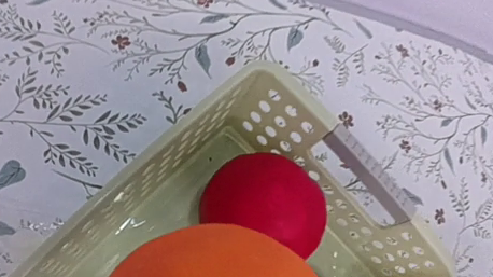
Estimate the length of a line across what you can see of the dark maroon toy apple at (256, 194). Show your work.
Physical span ~ 7.4 cm
Edges: (212, 179), (326, 218)
Span in the image = sqrt((326 - 212)**2 + (218 - 179)**2) = 120 px
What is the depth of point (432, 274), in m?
0.23
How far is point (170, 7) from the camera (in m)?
0.32
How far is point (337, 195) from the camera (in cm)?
25.0
